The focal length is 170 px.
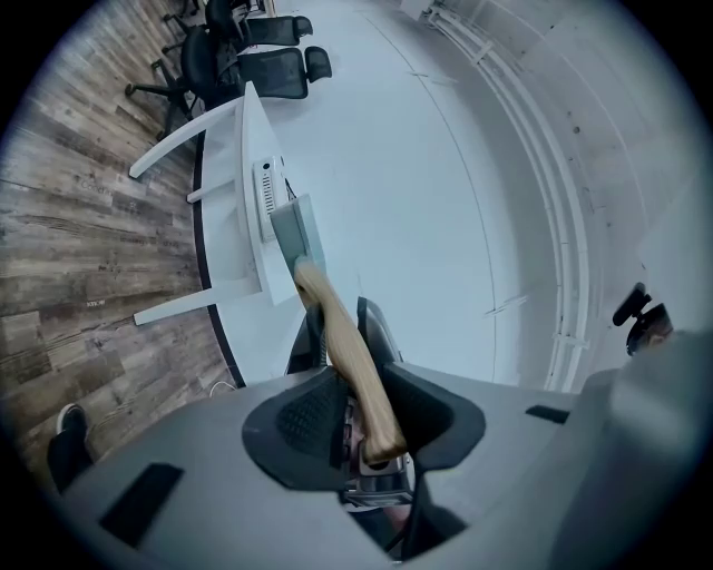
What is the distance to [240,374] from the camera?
3.368 ft

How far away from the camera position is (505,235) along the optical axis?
3.813 feet

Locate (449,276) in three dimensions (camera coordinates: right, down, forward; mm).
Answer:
(695, -49, 1119)

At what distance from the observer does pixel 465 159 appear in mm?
1093

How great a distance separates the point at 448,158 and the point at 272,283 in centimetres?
156.2

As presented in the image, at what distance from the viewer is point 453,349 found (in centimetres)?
115.8

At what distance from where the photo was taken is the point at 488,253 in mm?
1148

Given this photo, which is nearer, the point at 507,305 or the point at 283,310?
the point at 283,310

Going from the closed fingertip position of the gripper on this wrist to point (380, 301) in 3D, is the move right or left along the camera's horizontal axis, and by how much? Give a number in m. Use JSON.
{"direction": "right", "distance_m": 0.169}

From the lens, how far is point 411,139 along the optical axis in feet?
3.43

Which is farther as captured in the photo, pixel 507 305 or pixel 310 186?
pixel 507 305

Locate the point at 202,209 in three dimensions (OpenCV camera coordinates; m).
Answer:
(-1.077, -0.527, 0.905)

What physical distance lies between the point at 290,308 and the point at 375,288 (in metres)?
0.56

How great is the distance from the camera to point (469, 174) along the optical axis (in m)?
1.10

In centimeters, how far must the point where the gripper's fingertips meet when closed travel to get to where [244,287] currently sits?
45.8

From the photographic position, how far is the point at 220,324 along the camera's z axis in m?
0.98

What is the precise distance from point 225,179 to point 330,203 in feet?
2.54

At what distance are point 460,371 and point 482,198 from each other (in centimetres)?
146.7

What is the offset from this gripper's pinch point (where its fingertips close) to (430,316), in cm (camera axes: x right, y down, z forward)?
(54.0, 18.4, 101.1)

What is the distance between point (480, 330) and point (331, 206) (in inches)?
58.77

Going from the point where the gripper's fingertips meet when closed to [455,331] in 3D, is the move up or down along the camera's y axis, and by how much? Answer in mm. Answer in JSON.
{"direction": "down", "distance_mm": 313}

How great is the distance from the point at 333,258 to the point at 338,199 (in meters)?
0.39

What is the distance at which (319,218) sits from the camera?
1020mm

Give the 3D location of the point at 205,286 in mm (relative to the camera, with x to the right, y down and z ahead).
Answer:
(-1020, 23, 946)

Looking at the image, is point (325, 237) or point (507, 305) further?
point (507, 305)
